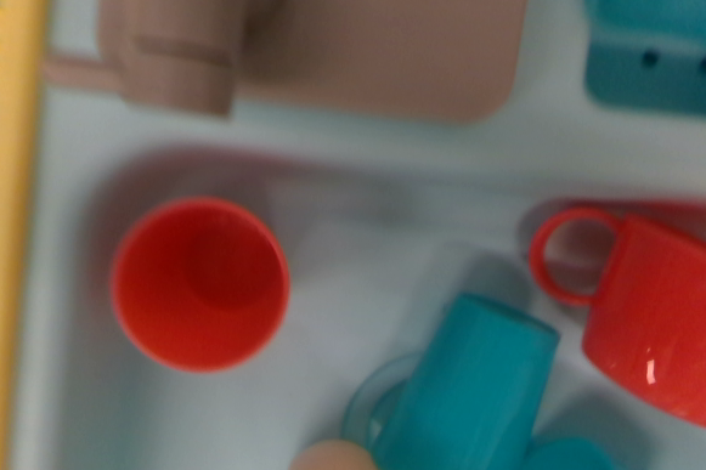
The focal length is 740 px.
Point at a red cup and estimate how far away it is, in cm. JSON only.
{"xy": [199, 272], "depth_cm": 22.2}
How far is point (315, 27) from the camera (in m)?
0.141
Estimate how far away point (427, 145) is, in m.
0.161
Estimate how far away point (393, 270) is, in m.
0.225
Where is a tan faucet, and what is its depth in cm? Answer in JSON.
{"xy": [173, 23], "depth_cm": 10.8}
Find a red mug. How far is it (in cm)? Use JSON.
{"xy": [645, 332], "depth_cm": 18.9}
